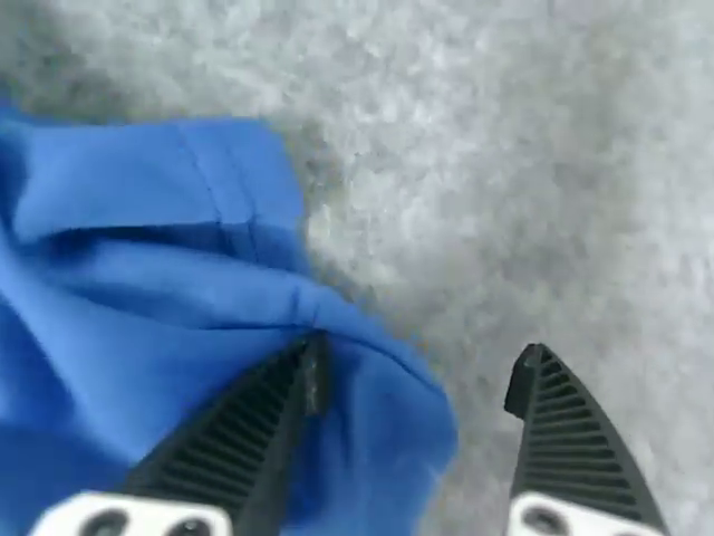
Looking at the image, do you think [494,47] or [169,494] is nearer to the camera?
[169,494]

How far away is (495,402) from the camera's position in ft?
0.478

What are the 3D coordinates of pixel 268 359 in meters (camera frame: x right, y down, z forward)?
(-0.019, 0.022, 0.114)

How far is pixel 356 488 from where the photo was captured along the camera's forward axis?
12.7 centimetres

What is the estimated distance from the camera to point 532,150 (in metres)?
0.135

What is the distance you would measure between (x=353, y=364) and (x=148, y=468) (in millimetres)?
53

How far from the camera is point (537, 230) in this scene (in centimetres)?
13.9

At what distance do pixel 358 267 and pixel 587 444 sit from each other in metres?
0.065

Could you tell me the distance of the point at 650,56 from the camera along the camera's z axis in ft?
0.453

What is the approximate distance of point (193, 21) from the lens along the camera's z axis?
113mm

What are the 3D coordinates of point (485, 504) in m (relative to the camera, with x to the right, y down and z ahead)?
(0.040, 0.071, 0.151)

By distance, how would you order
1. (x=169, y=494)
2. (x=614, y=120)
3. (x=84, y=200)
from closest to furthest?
1. (x=169, y=494)
2. (x=84, y=200)
3. (x=614, y=120)

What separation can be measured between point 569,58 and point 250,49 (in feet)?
0.269

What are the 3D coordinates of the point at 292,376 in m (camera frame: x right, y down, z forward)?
(-0.013, 0.025, 0.112)

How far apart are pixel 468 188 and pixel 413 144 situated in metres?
0.019

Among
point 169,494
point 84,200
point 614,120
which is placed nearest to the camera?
point 169,494

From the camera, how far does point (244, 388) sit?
10.3 centimetres

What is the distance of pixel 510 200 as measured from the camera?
136 mm

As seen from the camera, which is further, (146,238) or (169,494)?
(146,238)

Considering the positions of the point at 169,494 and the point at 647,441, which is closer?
the point at 169,494

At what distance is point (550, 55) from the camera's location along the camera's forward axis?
132mm

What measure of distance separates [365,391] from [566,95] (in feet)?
0.305

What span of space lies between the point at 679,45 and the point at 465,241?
8.1 centimetres
